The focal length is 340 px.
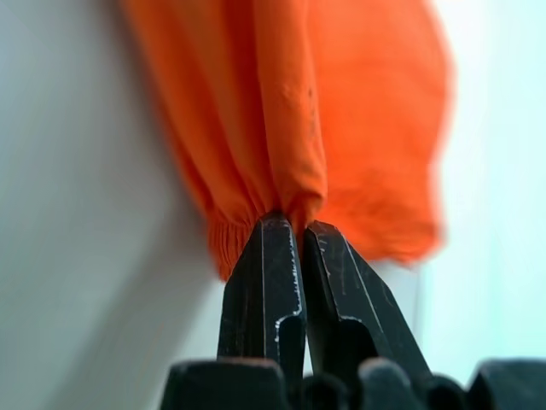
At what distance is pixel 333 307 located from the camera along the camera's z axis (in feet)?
0.200

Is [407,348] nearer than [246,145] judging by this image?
Yes

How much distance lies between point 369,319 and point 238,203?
5.2 centimetres

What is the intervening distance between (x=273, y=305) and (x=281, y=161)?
37mm

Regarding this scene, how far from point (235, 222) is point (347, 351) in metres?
0.053

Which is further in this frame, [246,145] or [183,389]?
[246,145]

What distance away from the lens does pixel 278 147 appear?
0.270 ft

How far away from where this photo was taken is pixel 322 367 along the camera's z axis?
0.209 feet

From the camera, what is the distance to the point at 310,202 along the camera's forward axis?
0.082 metres

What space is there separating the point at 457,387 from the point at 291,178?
2.05 inches

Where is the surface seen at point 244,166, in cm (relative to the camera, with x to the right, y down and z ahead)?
(-0.6, -1.0, 9.0)

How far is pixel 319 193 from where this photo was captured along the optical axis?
8.4cm

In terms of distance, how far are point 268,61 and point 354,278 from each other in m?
0.051

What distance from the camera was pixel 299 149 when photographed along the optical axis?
83mm

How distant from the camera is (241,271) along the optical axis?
0.068 metres

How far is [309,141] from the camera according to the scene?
0.278ft

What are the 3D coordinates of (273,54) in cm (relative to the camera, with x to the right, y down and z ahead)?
(0.1, -3.4, 7.7)

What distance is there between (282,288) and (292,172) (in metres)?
0.031

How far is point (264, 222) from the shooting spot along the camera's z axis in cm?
7.7

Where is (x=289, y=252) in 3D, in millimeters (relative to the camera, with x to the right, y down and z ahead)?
(4, 10, 70)
